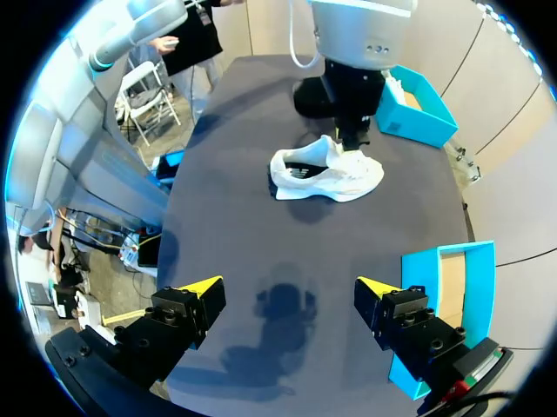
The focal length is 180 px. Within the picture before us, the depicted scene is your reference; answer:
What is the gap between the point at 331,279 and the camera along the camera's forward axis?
39.1 centimetres

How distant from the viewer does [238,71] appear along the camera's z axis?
64.7 cm

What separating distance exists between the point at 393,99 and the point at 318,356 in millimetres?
729

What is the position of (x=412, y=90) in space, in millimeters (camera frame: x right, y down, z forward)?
(603, -612, 604)

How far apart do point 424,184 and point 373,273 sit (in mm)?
338

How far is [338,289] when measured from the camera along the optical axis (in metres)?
0.383

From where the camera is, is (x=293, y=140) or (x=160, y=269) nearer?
(x=160, y=269)

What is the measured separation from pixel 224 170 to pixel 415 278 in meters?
0.558

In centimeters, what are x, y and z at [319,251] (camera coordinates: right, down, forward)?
(6.7, 8.7, 41.1)

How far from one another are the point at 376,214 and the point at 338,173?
0.170 metres

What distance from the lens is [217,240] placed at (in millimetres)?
416

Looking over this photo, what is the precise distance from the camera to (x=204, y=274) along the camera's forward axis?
15.33 inches

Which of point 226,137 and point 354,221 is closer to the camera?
point 354,221

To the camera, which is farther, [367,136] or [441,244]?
[441,244]

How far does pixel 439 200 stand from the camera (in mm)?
454

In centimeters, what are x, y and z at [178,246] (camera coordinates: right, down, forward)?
(-29.1, 8.5, 40.8)

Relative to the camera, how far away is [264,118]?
1.754 feet

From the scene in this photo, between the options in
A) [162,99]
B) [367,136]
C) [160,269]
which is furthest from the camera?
[162,99]

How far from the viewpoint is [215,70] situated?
0.780m

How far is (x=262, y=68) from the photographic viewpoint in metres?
0.652

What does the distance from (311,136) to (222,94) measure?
42.8cm

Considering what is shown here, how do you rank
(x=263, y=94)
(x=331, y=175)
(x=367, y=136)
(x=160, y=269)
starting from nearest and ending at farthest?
1. (x=367, y=136)
2. (x=331, y=175)
3. (x=160, y=269)
4. (x=263, y=94)

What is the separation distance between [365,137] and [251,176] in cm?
32.4
